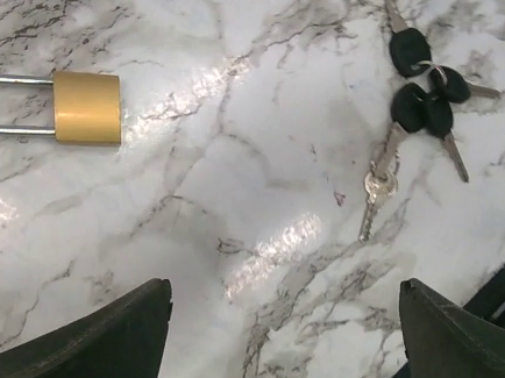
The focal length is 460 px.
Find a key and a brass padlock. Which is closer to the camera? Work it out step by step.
Key: pixel (410, 48), depth: about 27.1 cm
Brass padlock: pixel (84, 97), depth: about 19.0 cm
Comparison: 19.0 < 27.1
Answer: brass padlock
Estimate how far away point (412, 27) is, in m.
0.278
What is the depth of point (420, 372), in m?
0.127
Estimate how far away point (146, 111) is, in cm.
21.4
